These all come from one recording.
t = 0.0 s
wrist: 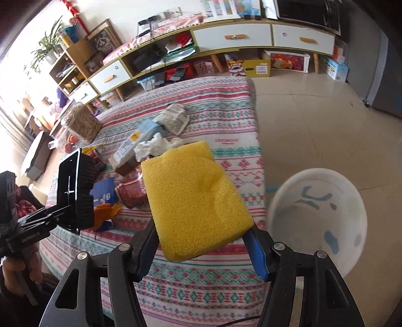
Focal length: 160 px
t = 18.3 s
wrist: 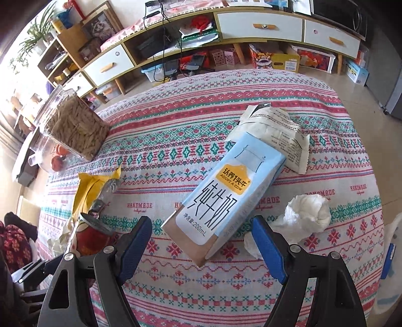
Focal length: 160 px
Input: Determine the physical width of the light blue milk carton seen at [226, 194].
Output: about 4.8 cm
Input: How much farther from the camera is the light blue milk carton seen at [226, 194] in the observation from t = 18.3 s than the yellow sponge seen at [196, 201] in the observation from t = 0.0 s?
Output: 2.7 cm
